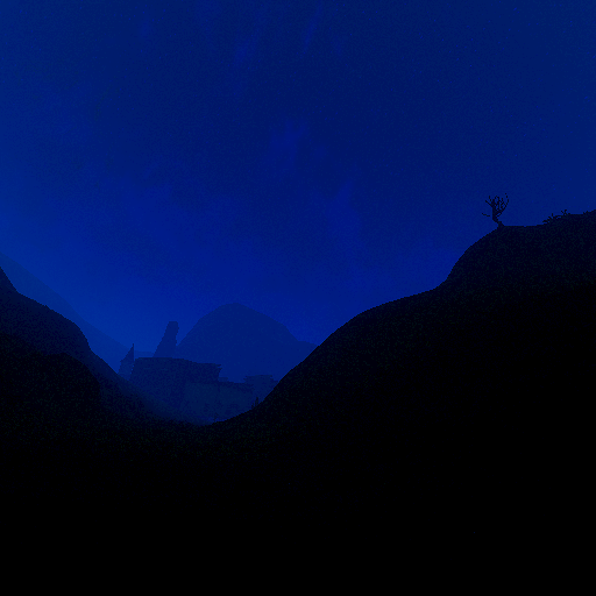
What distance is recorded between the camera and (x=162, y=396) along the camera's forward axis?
7908 cm

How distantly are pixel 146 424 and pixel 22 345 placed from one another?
10.4 m

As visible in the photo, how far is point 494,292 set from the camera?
19.7 m

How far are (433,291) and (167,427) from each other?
21941 millimetres

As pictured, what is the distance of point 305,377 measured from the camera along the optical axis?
23894 millimetres

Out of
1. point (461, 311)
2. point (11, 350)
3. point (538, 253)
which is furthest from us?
point (538, 253)

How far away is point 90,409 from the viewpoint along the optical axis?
71.6 ft

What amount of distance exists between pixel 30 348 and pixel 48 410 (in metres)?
13.6

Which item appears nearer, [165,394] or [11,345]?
[11,345]

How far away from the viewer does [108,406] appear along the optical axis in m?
30.3

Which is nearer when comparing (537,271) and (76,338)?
(537,271)

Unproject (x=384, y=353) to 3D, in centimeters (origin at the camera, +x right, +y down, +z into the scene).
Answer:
(453, 287, 1933)

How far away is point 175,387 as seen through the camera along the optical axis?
79172 mm

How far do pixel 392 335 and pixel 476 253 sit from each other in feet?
54.9

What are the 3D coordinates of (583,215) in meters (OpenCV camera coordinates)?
(23.95, -6.88, 30.52)

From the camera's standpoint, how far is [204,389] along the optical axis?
75.8 m

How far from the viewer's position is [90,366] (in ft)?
137

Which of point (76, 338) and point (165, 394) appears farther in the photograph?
point (165, 394)

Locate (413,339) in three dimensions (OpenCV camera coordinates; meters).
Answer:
(5.67, 2.01, 18.10)

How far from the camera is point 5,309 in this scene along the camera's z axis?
37865 millimetres

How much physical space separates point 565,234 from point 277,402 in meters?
25.9

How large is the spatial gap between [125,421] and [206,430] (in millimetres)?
5643

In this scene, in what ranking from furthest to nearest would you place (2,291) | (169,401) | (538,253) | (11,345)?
(169,401)
(2,291)
(538,253)
(11,345)
